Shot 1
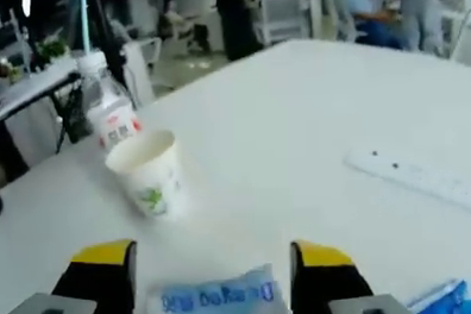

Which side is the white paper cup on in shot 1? left
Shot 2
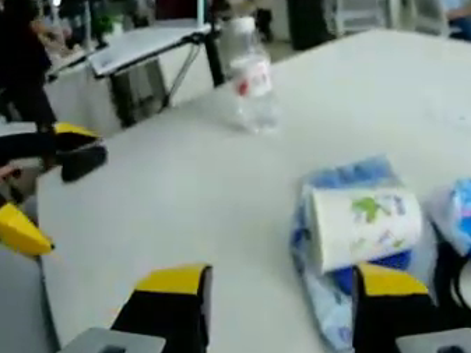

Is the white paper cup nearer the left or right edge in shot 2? right
